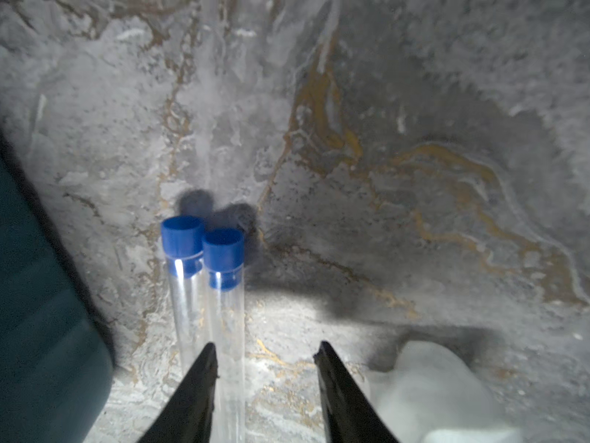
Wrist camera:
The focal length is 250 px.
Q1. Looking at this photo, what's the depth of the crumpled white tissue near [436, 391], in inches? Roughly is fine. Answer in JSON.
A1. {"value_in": 4}

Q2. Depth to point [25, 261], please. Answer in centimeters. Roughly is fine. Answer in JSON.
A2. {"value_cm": 9}

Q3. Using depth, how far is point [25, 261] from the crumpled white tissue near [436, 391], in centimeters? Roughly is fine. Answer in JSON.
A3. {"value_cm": 16}

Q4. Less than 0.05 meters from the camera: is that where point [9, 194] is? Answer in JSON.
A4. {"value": false}

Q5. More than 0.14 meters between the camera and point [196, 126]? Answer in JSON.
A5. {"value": false}

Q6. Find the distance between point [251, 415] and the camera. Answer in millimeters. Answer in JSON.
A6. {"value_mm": 133}

